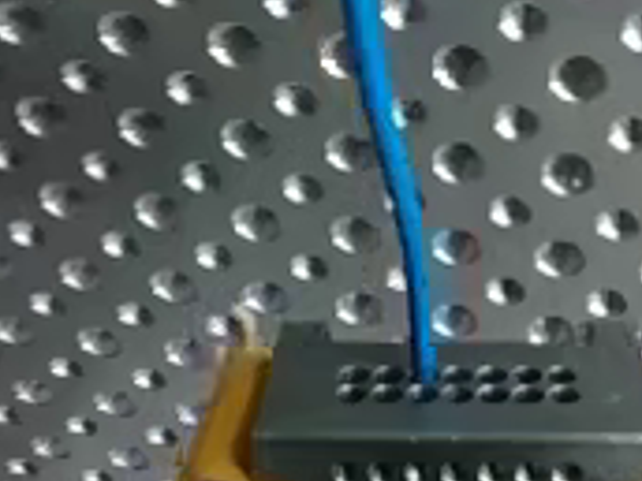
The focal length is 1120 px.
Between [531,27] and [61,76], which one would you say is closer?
[531,27]

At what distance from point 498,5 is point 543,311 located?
67 mm

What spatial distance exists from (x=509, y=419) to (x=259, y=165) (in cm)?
11.3

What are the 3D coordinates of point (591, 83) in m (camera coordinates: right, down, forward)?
(0.046, -0.027, 0.187)

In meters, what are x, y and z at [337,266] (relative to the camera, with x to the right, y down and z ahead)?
(0.003, 0.005, 0.226)

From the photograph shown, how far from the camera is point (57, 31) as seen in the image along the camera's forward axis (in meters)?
0.207

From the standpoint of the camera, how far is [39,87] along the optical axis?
0.710 ft

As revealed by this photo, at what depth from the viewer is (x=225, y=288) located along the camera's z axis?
0.238 m

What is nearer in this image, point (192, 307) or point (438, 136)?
point (438, 136)

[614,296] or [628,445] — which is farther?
[614,296]

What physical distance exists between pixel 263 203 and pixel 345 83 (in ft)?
0.112

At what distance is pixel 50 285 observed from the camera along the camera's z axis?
0.250 m

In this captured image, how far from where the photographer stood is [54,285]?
250 mm

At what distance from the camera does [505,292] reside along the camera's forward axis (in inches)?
8.75

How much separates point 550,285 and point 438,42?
0.056m

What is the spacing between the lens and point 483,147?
0.199 m

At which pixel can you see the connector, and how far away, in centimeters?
[460, 408], 11.3 centimeters

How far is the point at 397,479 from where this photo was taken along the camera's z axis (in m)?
0.112
